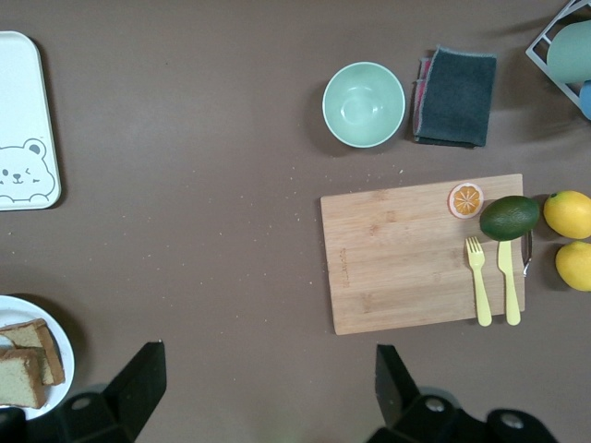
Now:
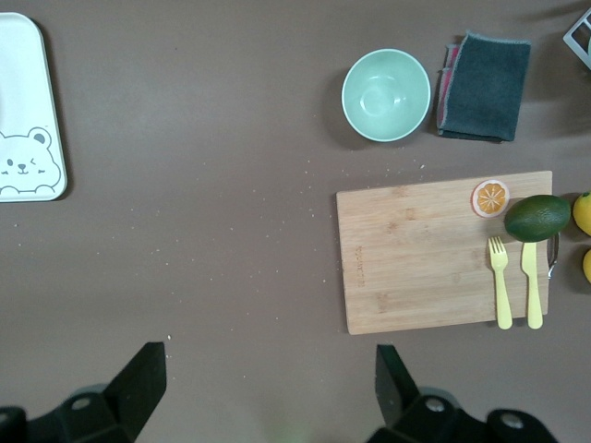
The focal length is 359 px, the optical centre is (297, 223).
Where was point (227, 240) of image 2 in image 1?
[216, 245]
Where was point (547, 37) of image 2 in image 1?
[511, 51]
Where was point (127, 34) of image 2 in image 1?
[120, 50]
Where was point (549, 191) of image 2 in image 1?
[521, 192]
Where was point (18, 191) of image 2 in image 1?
[13, 200]
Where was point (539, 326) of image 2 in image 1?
[517, 322]
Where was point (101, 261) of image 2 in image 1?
[93, 267]
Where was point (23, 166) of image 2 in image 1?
[18, 176]
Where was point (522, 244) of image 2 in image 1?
[497, 243]
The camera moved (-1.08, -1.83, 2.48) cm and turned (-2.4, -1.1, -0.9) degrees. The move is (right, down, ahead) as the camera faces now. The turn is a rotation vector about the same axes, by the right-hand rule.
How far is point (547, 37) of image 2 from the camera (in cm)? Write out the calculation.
Match in image 1: (511, 51)
Lens distortion: small
Corrected for the turn = (511, 51) rotated by (2.4, 1.1, 0.9) degrees = (528, 33)
Disparity in x = 528 - 547 = -19 px
Pixels from centre = 528 - 297 = 231 px
Depth = (focal length * move right - pixels from centre * move ahead) / disparity = (359 * (-1.08) - 231 * 2.48) / (-19) = (-387.72 - 572.88) / (-19) = -960.6 / (-19) = 50.6 cm
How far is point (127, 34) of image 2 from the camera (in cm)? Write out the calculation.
Match in image 1: (120, 50)
Lens distortion: small
Corrected for the turn = (120, 50) rotated by (2.4, 1.1, 0.9) degrees = (128, 30)
Disparity in y = 30 - 34 = -4 px, too small to triangulate
Depth ≈ 51.7 cm
